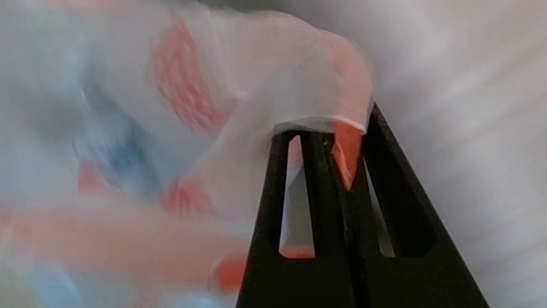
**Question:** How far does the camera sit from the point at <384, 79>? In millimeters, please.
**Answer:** 204 millimeters.

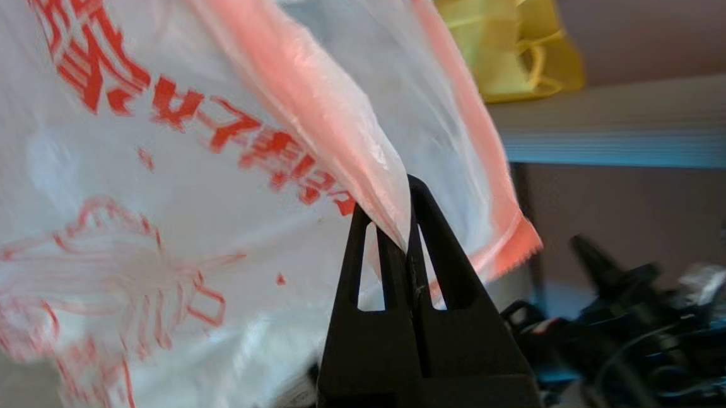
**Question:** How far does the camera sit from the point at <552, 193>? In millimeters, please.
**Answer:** 1296 millimeters.

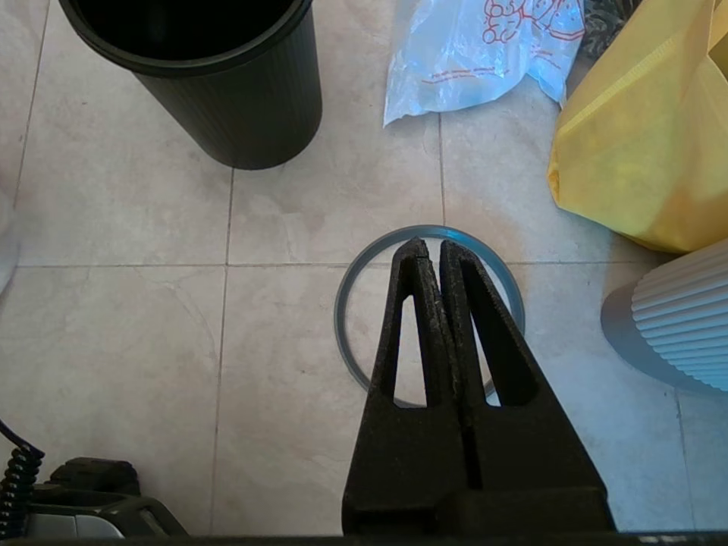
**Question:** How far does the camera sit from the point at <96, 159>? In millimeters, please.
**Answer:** 731 millimeters.

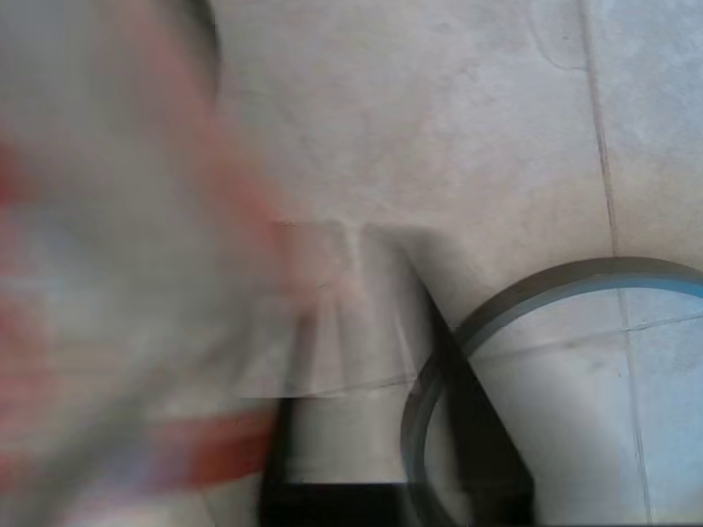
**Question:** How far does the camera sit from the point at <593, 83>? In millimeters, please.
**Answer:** 277 millimeters.

